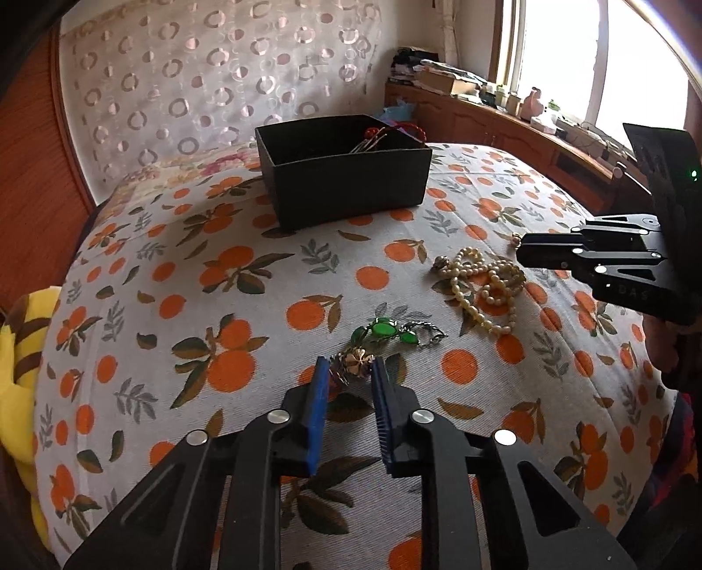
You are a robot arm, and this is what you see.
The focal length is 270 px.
Work out how far the spot at pixel (343, 292) is from the spot at pixel (476, 275). Report lengths in millimetres. Format: JSON
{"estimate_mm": 96}
Give me the range from the camera to the spot at pixel (476, 275). Report lengths in millimetres. Format: JSON
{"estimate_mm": 177}
I need to know if the spot at pixel (427, 308) is closer than 84 millimetres to the camera. Format: JSON
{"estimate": false}
What's the camera's distance to the spot at pixel (306, 418)? Report lengths in millimetres. Format: JSON
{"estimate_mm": 77}
What distance separates the spot at pixel (440, 240) from the camera? Report lengths in millimetres. Format: JSON
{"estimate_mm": 199}
Say which is more distant from the camera: the spot at pixel (375, 138) or the spot at pixel (169, 178). Format: JSON
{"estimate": "spot at pixel (169, 178)"}
Camera-to-spot at pixel (343, 292) range? Report lengths in millimetres. Format: JSON
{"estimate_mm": 164}
